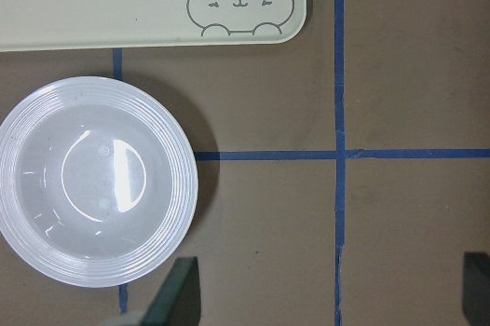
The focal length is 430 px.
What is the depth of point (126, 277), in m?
0.465
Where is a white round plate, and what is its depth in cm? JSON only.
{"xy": [96, 170], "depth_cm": 47.8}
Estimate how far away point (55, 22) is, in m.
0.471
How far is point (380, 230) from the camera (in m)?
0.484
